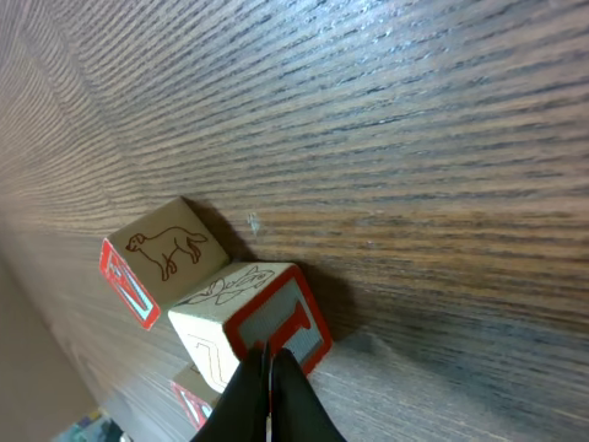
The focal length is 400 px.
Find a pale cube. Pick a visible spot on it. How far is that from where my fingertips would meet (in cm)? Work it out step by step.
Where the fingertips would meet: at (269, 366), depth ≈ 9.5 cm
Pale cube: at (248, 312), depth ≈ 9.6 cm
Ahead = object depth - fingertip depth = 9.6 - 9.5 = 0.1 cm
Right of the fingertips ≈ -0.5 cm
Down from the fingertips ≈ -1.3 cm
Total distance = sqrt(ahead^2 + right^2 + down^2) = sqrt(0.1^2 + (-0.5)^2 + (-1.3)^2) = 1.4 cm
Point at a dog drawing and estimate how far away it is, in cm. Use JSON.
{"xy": [161, 244], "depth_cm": 12.6}
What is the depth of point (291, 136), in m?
0.090
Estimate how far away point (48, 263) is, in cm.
38.9
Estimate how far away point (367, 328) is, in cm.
10.4
